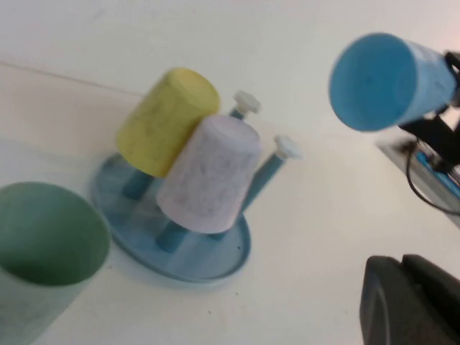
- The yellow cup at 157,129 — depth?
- Close to 39.2 cm.
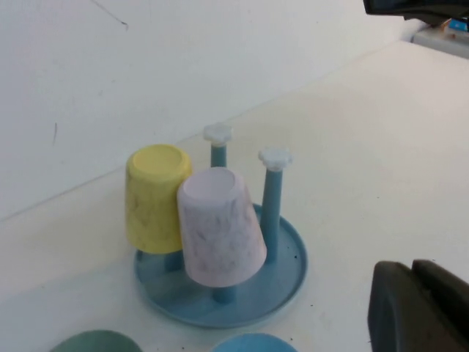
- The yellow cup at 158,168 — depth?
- Close to 38.8 cm.
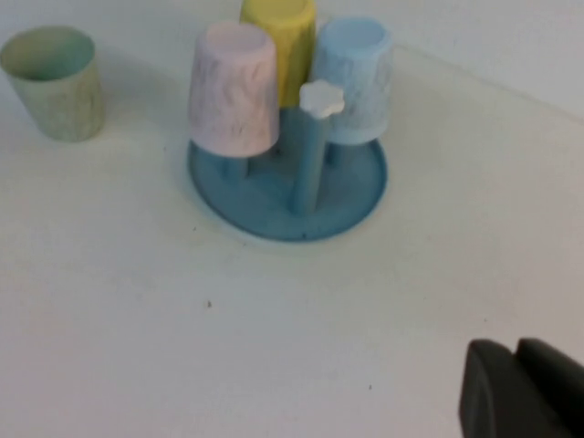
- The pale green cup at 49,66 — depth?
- Close to 50.6 cm.
